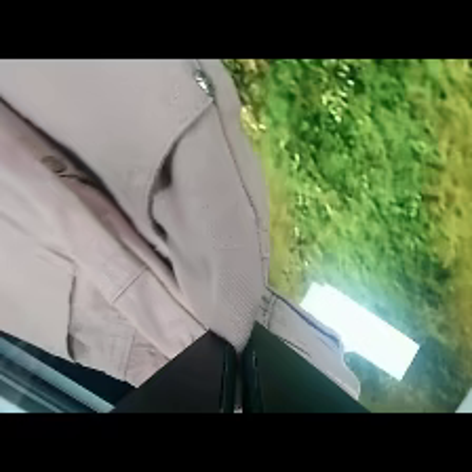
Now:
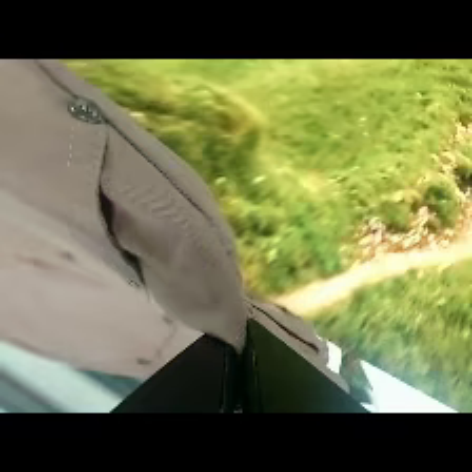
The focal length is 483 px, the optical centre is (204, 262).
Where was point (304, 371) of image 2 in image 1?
on the gripper
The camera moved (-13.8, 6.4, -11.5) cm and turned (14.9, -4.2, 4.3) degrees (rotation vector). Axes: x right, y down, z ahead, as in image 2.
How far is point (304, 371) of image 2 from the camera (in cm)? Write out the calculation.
Match in image 1: it moves with the camera, so can't triangulate
Depth ≈ 12.0 cm
